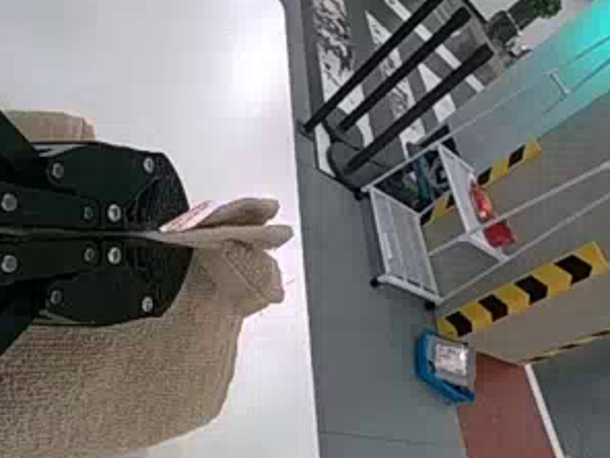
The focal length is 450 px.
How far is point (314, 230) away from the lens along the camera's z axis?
6.200 feet

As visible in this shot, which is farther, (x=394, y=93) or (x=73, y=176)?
(x=394, y=93)

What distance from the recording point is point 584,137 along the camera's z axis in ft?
6.026

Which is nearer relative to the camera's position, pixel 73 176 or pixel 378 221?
pixel 73 176

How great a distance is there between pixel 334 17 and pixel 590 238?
2.621 m

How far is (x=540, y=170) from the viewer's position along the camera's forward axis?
1946mm

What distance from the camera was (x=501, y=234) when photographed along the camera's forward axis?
69.68 inches

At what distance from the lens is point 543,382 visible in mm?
2638

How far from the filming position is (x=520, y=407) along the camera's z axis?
2.274m

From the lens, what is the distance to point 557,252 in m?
1.753

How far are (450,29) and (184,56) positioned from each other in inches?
76.64

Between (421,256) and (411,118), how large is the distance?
0.675 metres

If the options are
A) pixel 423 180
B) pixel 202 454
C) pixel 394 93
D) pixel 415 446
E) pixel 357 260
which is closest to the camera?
pixel 202 454

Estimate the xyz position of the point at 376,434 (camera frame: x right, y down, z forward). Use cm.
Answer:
(24.4, 69.7, 149.8)

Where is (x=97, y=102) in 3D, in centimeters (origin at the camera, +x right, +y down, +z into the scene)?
(-17.4, -10.8, 39.4)

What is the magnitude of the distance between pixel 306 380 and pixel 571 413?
3.043 m

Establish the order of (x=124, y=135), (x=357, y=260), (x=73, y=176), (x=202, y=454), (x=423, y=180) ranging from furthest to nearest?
1. (x=423, y=180)
2. (x=357, y=260)
3. (x=124, y=135)
4. (x=202, y=454)
5. (x=73, y=176)

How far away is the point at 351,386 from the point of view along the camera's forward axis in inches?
60.70

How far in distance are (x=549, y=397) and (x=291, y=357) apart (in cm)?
282.5

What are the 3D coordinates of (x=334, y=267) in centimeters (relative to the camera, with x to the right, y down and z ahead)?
(12.7, 15.7, 184.7)

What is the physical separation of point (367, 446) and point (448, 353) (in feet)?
1.956

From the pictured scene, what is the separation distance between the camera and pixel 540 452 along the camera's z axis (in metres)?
2.167

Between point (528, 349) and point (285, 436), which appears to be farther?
point (528, 349)
